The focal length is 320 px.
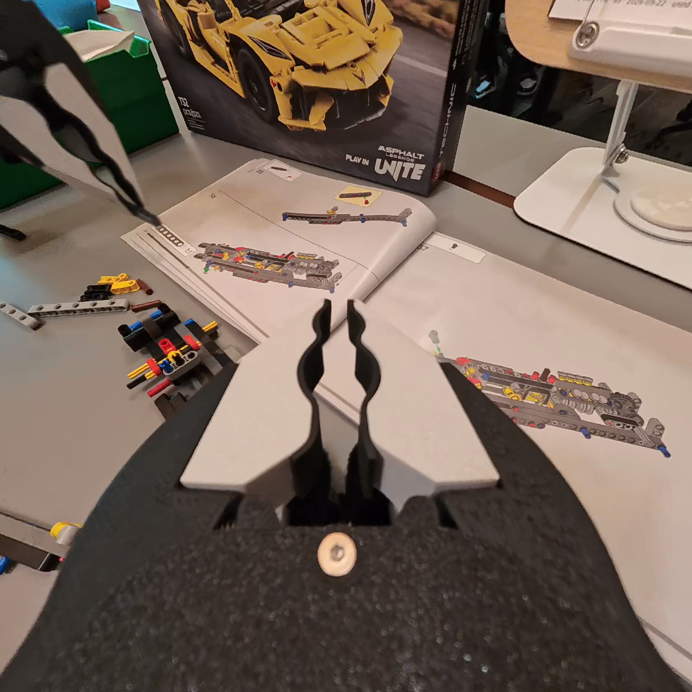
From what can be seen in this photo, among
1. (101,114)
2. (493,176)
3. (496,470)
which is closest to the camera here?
(496,470)

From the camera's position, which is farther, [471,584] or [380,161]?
[380,161]

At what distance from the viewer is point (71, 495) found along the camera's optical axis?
195mm

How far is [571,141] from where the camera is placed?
373 mm

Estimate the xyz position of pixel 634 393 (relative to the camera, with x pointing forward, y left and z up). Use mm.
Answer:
(203, -181, -29)

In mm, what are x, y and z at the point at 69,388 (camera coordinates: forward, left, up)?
(236, 207, -31)

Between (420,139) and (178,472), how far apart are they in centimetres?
33.2

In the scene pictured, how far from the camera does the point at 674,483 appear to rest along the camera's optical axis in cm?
17.5

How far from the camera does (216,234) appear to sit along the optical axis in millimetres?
320

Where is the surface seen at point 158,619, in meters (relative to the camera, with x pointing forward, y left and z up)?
(0.044, 0.025, -0.037)

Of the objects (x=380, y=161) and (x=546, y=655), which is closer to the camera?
(x=546, y=655)

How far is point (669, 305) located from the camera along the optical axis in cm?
24.0

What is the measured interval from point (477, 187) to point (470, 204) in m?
0.033

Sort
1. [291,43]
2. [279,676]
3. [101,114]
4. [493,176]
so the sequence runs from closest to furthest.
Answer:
[279,676]
[101,114]
[291,43]
[493,176]

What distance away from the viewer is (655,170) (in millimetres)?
321

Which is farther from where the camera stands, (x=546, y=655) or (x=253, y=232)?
(x=253, y=232)

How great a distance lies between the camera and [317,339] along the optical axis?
0.105 meters

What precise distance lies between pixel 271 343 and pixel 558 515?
84mm

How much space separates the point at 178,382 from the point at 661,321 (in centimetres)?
34.4

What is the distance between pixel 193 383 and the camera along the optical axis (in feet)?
0.734

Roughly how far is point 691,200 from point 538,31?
21.0 cm

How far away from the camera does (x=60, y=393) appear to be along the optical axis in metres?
0.234

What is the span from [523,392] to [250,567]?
0.673ft
